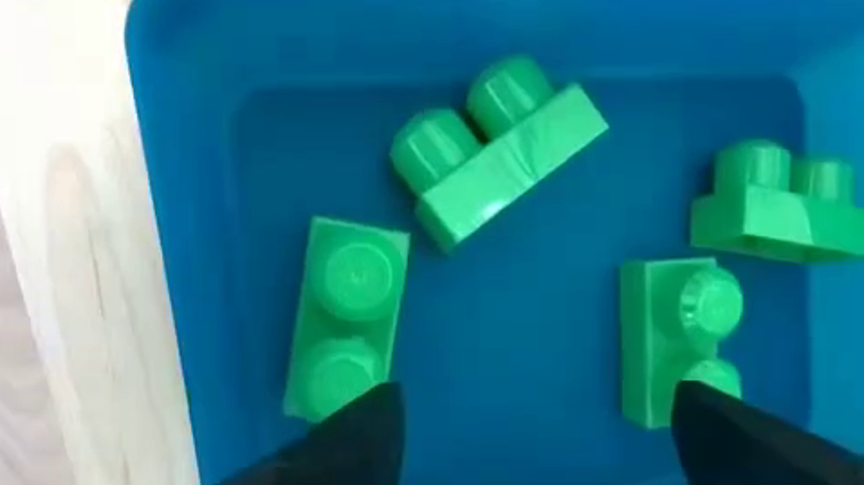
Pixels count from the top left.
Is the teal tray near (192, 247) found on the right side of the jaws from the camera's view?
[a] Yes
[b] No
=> b
